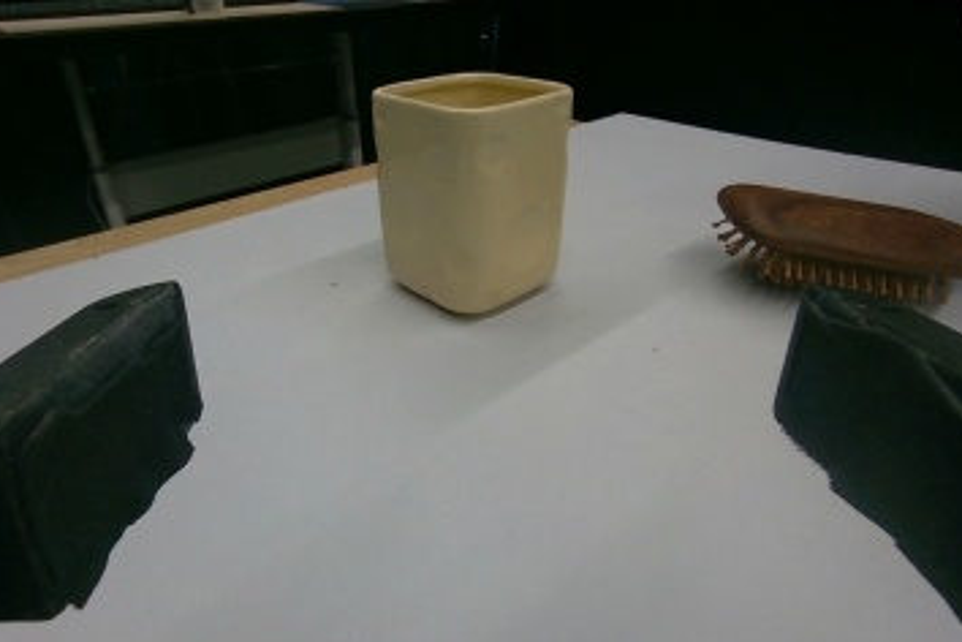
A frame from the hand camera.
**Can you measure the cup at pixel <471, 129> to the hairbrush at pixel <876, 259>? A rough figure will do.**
0.22 m

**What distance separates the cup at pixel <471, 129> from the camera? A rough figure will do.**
0.26 m

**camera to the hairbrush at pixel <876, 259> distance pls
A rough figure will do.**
0.30 m

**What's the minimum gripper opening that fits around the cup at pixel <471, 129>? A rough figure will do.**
0.10 m

